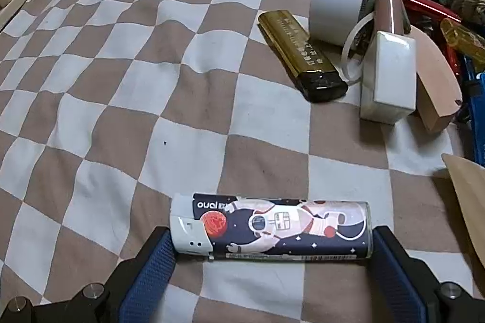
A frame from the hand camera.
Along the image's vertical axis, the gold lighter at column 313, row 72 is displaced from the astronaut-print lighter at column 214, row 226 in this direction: up.
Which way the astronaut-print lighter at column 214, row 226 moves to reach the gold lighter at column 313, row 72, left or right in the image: right.
